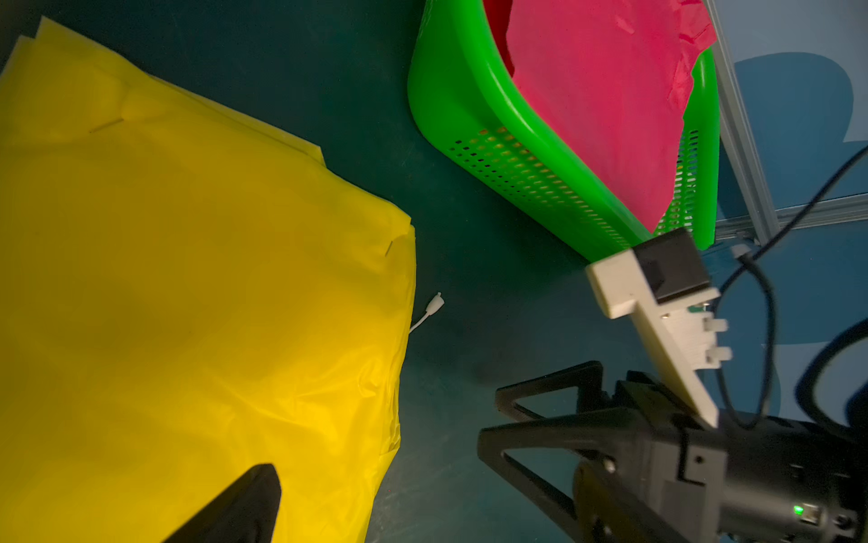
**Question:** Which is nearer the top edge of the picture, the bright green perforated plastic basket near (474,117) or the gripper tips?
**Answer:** the bright green perforated plastic basket near (474,117)

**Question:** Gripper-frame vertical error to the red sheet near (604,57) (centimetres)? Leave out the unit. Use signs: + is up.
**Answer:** 12.5

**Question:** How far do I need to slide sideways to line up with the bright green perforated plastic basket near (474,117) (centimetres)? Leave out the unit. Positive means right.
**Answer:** 2.6

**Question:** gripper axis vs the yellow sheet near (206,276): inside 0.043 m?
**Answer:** nope

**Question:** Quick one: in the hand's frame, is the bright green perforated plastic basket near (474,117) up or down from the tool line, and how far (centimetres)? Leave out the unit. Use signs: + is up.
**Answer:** 8.8

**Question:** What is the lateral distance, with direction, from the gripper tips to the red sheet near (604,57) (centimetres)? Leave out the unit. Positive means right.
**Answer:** 12.8

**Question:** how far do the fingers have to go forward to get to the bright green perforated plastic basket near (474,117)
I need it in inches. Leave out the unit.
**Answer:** 5.2

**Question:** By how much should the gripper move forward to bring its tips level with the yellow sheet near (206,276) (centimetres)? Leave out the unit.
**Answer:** 6.4

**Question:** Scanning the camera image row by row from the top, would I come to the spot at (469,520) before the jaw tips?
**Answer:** nope

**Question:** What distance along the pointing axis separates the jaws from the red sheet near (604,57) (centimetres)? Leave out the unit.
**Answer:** 20.6

